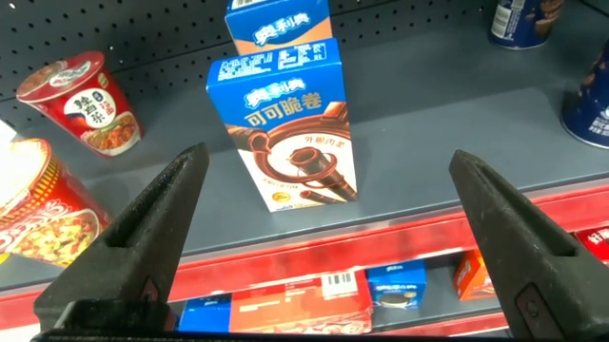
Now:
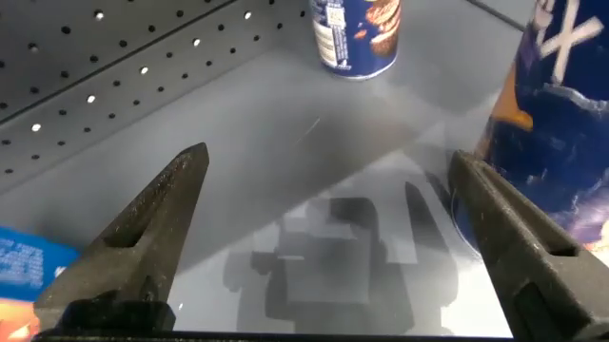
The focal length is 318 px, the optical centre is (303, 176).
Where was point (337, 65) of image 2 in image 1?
[503, 37]
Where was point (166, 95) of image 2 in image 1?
[379, 36]
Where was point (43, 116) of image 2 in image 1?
hidden
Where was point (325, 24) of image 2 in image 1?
[508, 6]
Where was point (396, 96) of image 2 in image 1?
[539, 63]
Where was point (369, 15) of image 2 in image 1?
[542, 4]
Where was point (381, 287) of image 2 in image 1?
[508, 144]
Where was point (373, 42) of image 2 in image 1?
[536, 23]
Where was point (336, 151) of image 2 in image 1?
[490, 82]
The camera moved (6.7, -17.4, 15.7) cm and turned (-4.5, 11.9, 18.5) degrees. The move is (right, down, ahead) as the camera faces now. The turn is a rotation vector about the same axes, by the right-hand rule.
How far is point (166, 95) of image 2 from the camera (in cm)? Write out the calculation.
Same point in image 1: (379, 36)
Lens distortion: small
Without the rotation = (379, 36) rotated by (4.5, -11.9, -18.5) degrees = (261, 1)
Shift in x = 261 - 166 = 95 px
Pixels from centre = 261 - 303 = -42 px
Depth = (focal length × move right - pixels from centre × move ahead) / shift = (318 × 6.7 - (-42) × 15.7) / 95 = (2130.6 - (-659.4)) / 95 = 2790 / 95 = 29.4 cm
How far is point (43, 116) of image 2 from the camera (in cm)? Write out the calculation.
Same point in image 1: hidden, so can't triangulate
Estimated depth ≈ 25.3 cm
